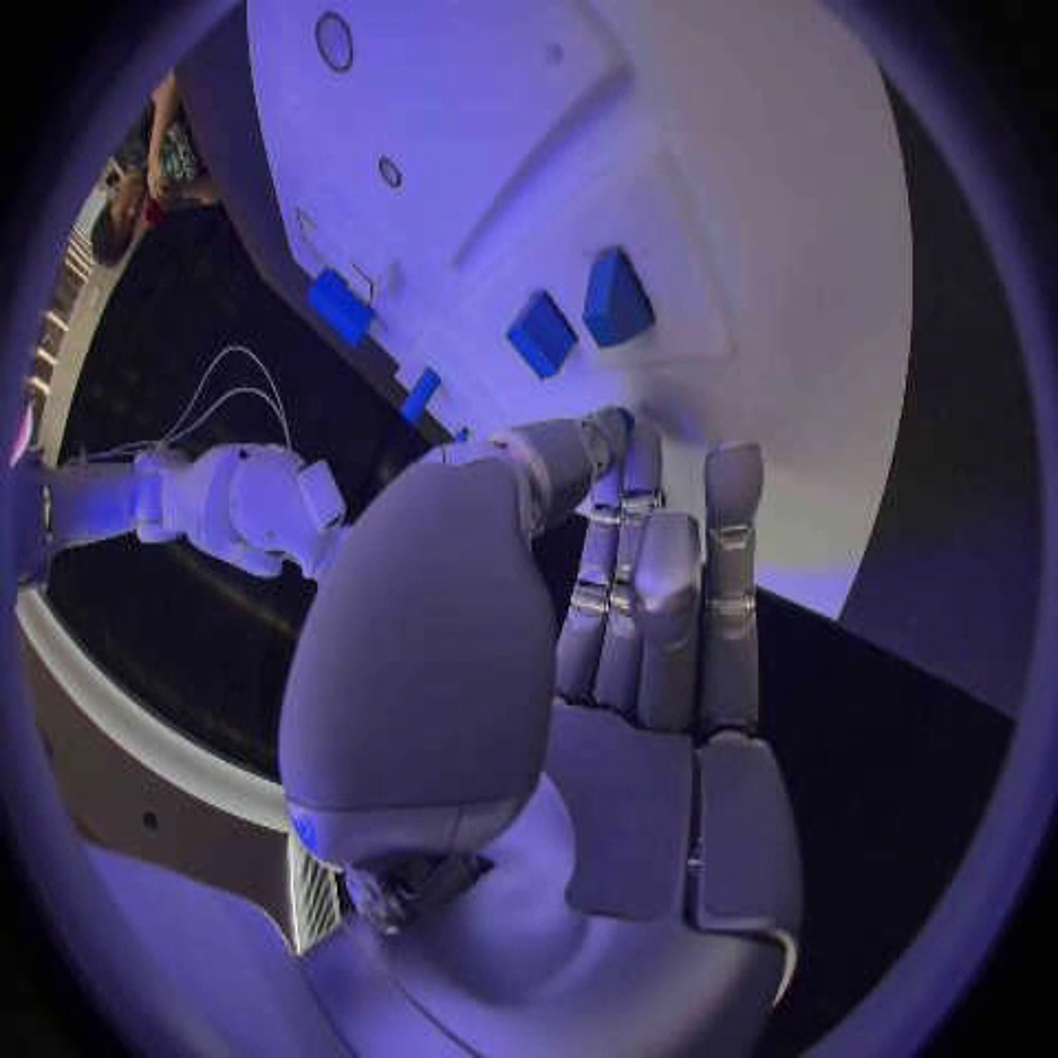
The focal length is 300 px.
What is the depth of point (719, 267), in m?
0.056
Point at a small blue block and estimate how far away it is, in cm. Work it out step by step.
Location: (541, 331)
Endpoints: (522, 310), (563, 359)
Size in the image = sqrt((563 - 522)^2 + (359 - 310)^2) = 64 px
Physical size ≈ 2.0 cm
Depth = focal length * physical size / size in the image = 300 * 2.0 / 64 = 9.4 cm
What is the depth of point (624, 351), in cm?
9.7
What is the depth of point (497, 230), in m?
0.085
